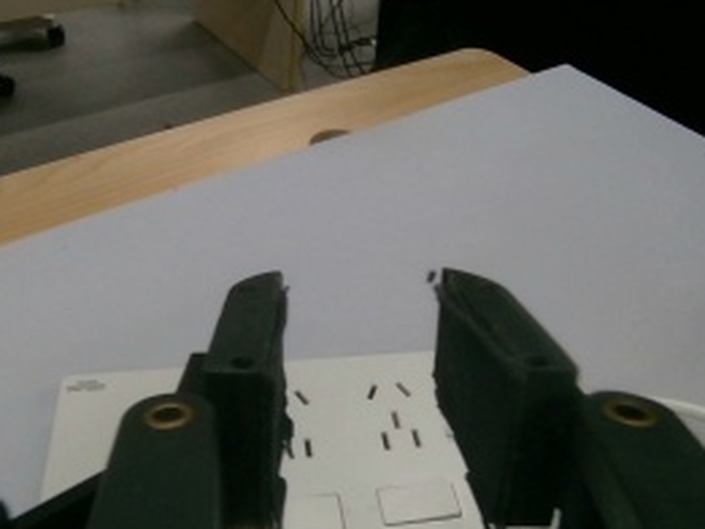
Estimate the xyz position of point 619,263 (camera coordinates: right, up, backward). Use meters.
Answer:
(0.161, 0.000, -0.371)

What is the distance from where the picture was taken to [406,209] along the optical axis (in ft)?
1.253

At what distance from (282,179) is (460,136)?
0.149 metres

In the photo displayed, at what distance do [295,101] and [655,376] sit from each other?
34.3cm

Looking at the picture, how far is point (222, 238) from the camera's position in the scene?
1.117 feet

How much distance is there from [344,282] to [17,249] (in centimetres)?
18.4

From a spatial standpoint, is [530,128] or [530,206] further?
[530,128]

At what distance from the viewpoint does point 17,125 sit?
1.439m

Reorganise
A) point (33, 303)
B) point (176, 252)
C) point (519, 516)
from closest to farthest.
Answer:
point (519, 516) → point (33, 303) → point (176, 252)

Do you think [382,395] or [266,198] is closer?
[382,395]

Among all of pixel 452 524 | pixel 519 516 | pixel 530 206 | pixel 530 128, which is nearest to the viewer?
pixel 519 516

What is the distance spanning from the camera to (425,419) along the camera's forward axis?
242mm

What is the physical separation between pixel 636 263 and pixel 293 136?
258 mm

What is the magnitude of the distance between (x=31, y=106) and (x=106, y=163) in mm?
1344

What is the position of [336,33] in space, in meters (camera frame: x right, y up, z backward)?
(-0.053, 0.685, -1.769)

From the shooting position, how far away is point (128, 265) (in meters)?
0.315

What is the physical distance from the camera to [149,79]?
1.684m

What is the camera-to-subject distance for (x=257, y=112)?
486mm

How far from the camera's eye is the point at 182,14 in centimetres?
202.0

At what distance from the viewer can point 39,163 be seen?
4.401 feet

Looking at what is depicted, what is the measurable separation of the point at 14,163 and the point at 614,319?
140.1 cm

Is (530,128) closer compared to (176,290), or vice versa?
(176,290)

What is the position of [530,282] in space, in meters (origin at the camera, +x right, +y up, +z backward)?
(0.102, -0.010, -0.348)
